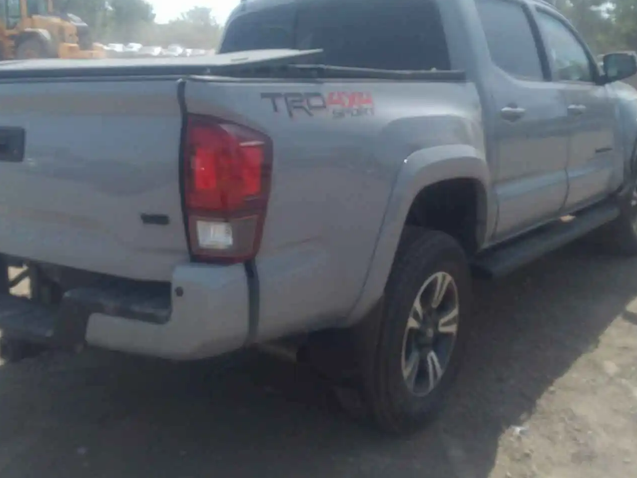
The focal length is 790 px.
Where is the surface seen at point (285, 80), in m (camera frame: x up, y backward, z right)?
(0.54, -2.68, -0.11)

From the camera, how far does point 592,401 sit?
153 inches

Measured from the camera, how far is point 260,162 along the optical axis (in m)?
2.52

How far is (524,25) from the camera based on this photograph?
472 centimetres

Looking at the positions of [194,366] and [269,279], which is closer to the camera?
[269,279]

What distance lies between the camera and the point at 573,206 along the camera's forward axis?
17.1 ft

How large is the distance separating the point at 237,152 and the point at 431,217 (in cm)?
166

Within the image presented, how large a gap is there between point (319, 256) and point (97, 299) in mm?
773

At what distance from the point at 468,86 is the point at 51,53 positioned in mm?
19497

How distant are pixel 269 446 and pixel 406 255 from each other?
1.01 m

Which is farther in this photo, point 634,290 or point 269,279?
point 634,290

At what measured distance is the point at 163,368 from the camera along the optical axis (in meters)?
4.15

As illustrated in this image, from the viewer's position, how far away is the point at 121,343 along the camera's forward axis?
264 centimetres

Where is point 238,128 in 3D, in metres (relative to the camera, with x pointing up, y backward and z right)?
(0.35, -2.47, -0.25)

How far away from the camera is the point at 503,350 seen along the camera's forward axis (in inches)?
177

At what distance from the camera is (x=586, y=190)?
530 cm

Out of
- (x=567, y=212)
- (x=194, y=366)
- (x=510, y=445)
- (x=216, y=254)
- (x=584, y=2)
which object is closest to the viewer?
(x=216, y=254)

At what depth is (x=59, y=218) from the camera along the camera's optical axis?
110 inches

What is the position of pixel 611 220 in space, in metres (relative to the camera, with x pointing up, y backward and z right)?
(0.14, -5.85, 2.14)

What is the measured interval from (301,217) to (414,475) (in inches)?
48.2

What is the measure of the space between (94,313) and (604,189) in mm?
4140

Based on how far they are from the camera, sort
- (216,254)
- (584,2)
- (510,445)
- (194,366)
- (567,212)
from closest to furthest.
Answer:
(216,254) < (510,445) < (194,366) < (567,212) < (584,2)

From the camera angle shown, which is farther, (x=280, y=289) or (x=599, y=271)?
(x=599, y=271)
